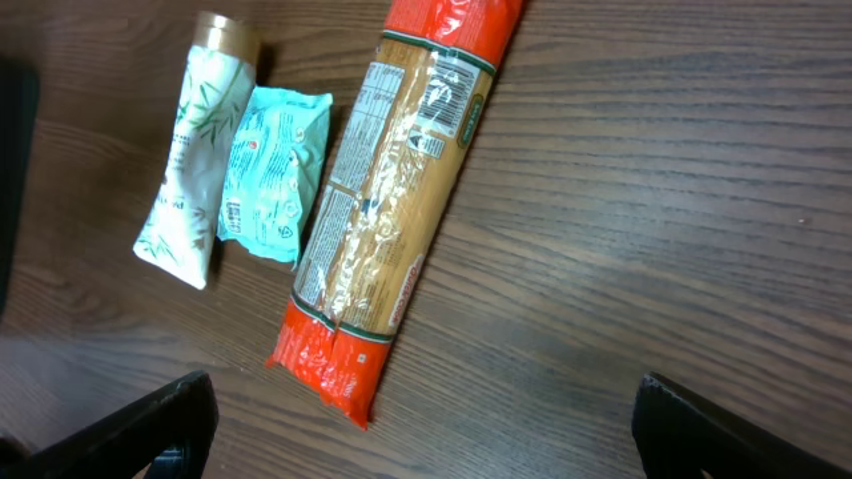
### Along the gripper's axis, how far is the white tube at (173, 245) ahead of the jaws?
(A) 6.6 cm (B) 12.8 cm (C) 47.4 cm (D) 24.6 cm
(D)

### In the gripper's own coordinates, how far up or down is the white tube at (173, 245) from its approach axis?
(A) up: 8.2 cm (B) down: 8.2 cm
(B)

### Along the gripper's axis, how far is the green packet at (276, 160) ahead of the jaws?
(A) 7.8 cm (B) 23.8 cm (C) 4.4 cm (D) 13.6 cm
(B)

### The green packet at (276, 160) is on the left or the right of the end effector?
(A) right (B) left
(B)

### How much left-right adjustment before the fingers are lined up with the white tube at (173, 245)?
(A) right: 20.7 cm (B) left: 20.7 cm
(B)

